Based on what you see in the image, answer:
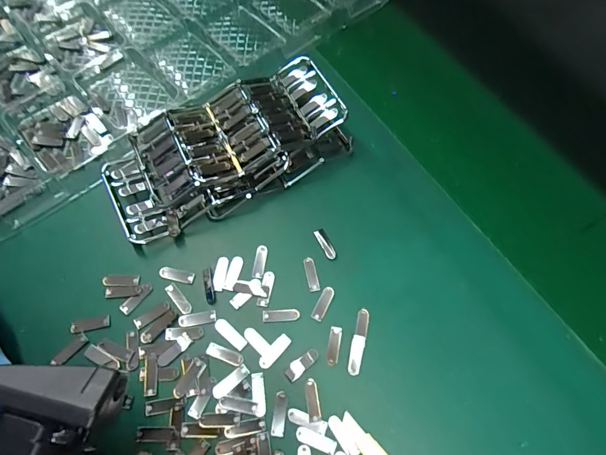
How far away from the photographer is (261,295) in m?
0.300

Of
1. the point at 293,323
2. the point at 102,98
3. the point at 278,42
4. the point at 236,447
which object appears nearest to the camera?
the point at 236,447

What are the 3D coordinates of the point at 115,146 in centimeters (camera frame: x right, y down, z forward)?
(-17.5, -7.5, 35.2)

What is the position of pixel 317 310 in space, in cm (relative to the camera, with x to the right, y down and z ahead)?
(1.1, 6.4, 29.5)

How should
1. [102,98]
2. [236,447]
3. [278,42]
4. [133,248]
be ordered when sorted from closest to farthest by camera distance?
[236,447] → [133,248] → [102,98] → [278,42]

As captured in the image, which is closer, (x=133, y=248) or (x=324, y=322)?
(x=324, y=322)

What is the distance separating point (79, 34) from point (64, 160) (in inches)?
6.57

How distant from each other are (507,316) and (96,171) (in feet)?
1.203

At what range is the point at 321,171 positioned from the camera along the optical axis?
33.7 centimetres

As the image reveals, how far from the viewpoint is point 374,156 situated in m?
0.358

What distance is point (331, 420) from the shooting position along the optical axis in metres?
0.261

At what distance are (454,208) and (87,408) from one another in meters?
0.312

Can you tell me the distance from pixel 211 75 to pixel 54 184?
0.185 metres

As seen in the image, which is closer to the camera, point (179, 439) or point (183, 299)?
point (179, 439)

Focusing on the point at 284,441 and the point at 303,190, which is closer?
the point at 284,441

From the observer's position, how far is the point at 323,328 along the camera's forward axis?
289 mm

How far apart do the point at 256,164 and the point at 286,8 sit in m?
0.268

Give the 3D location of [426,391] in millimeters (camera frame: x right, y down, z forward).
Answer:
(89, 118, 271)

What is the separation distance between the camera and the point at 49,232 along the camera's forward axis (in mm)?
323

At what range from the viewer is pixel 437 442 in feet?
0.844

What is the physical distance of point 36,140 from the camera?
0.354 metres

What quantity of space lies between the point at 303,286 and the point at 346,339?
0.171 ft

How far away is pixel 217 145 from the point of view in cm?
33.2
